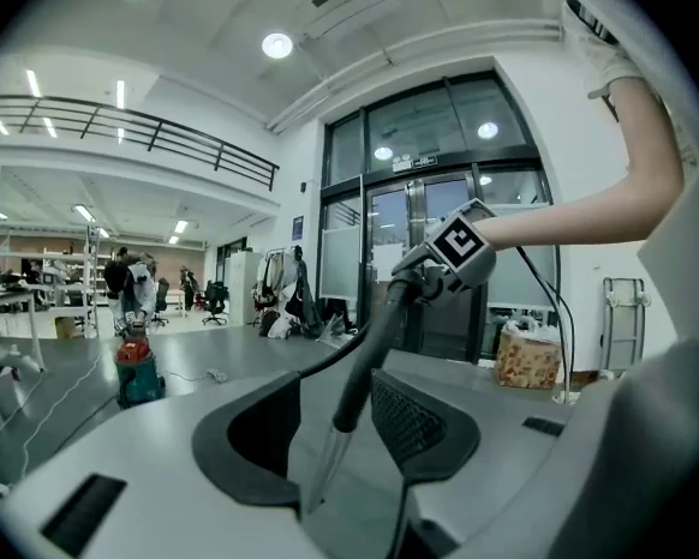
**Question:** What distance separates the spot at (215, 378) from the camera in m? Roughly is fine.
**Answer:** 1.3m

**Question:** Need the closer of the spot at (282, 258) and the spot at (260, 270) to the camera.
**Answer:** the spot at (282, 258)

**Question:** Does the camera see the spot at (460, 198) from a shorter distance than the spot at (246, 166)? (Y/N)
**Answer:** Y

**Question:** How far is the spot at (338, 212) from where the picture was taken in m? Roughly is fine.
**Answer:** 3.4m

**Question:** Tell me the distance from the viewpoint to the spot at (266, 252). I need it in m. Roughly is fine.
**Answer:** 4.0m

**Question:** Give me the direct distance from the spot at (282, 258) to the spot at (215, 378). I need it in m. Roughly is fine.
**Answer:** 2.1m

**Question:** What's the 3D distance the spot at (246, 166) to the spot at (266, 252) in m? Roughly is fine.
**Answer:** 2.0m

